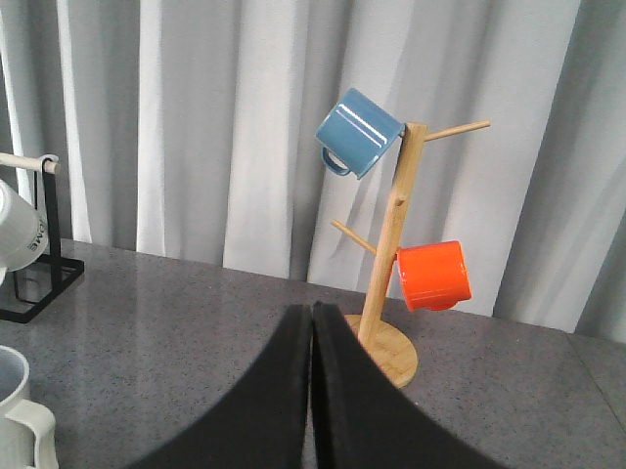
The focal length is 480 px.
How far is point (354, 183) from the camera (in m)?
0.651
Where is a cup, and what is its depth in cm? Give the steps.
Position in the image: (357, 131)
Edges: (328, 115), (379, 156)
Size in the image = √((379 − 328)² + (156 − 115)²) = 65 px
True size ≈ 6.5 cm
Depth = focal length × true size / size in the image = 480 × 6.5 / 65 = 48.0 cm
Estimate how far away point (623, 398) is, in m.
0.594
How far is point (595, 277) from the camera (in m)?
0.685
